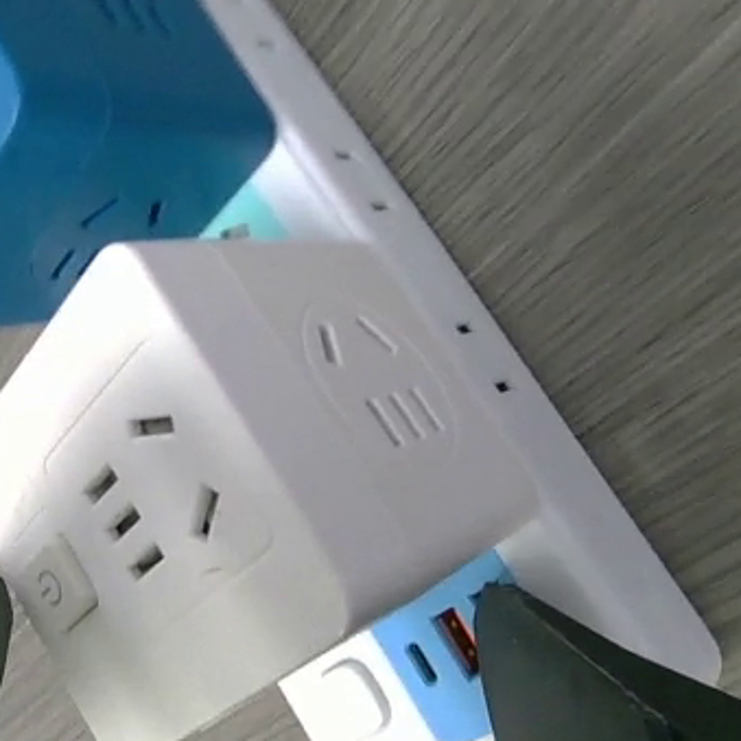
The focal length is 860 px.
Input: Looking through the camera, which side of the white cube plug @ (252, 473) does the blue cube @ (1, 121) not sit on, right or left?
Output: right
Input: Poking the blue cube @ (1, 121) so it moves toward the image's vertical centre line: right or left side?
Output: left
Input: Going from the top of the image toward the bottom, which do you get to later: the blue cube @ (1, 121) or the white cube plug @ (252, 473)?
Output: the white cube plug
